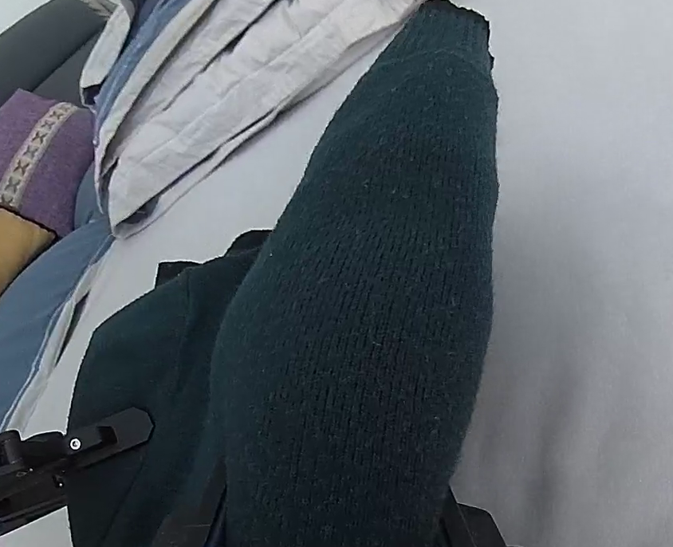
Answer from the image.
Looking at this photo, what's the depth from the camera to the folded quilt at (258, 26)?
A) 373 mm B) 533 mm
B)
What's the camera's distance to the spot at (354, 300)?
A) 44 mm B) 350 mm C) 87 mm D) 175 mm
C)
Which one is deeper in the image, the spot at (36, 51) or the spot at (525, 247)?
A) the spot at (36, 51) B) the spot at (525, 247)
A)
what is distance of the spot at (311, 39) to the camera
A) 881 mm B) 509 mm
B)
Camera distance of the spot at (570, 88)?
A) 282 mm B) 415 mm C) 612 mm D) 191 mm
A)
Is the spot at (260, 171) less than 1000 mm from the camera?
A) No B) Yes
B)
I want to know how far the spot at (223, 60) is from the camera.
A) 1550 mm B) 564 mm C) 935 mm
B)
